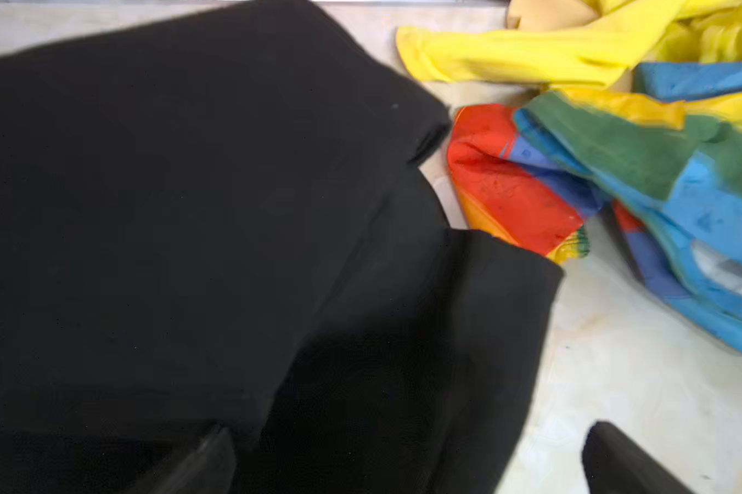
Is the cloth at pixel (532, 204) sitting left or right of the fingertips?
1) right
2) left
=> 1) right
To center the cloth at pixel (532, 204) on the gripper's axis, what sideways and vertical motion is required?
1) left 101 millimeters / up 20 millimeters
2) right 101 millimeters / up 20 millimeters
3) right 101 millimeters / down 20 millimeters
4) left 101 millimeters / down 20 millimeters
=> 3) right 101 millimeters / down 20 millimeters
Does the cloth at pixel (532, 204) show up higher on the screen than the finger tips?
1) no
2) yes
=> 2) yes
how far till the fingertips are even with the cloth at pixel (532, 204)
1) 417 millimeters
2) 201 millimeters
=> 2) 201 millimeters
